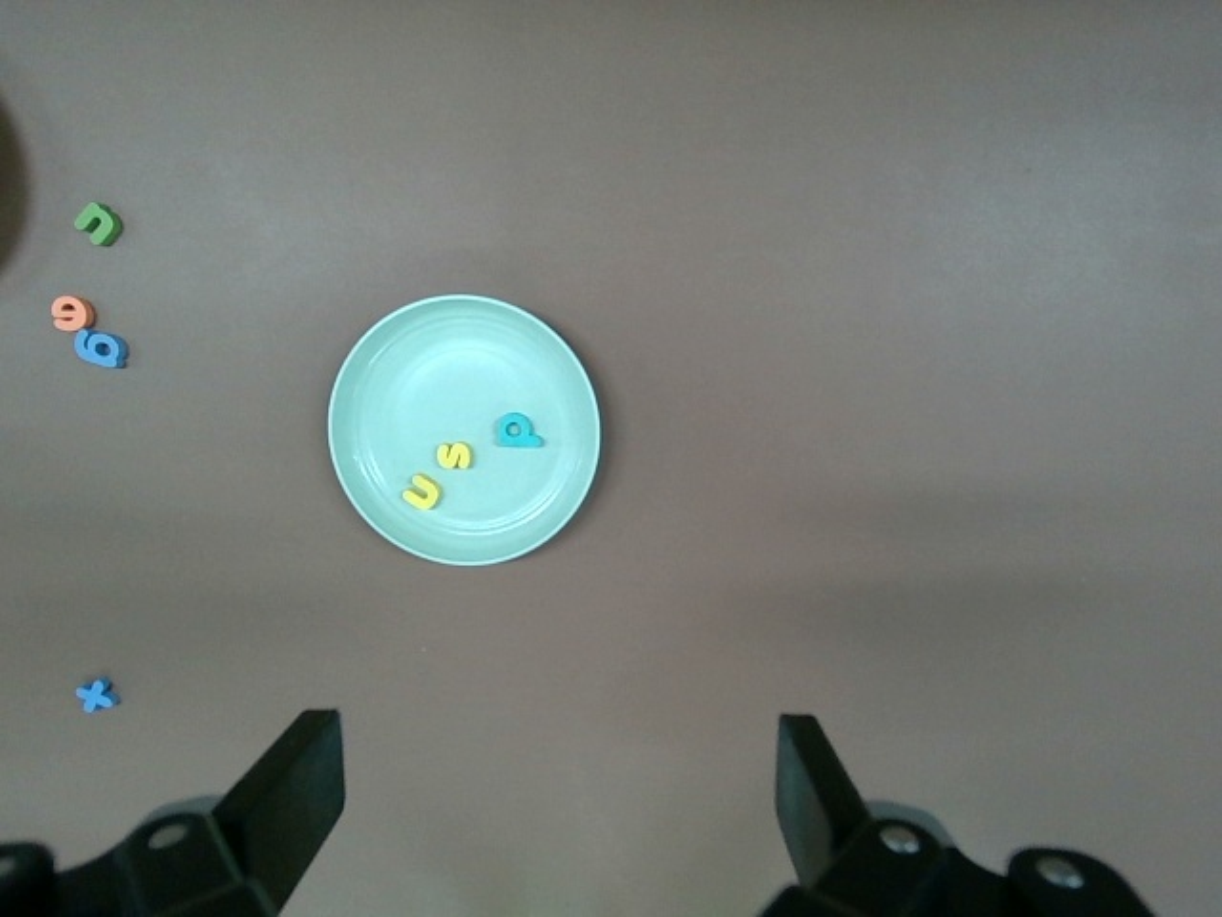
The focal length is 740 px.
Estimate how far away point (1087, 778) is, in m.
0.611
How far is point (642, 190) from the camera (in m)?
0.533
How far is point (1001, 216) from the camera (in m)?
0.534
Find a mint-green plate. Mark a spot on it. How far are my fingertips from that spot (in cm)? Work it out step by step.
Where the fingertips would meet: pixel (567, 730), depth ≈ 16.4 cm
Mint-green plate: pixel (451, 363), depth ≈ 54.9 cm
Ahead = object depth − fingertip depth = 54.9 − 16.4 = 38.5 cm
Right of the fingertips ≈ -11.1 cm
Down from the fingertips ≈ -13.2 cm
Distance = √(ahead² + right² + down²) = √(38.5² + (-11.1)² + (-13.2)²) = 42.2 cm
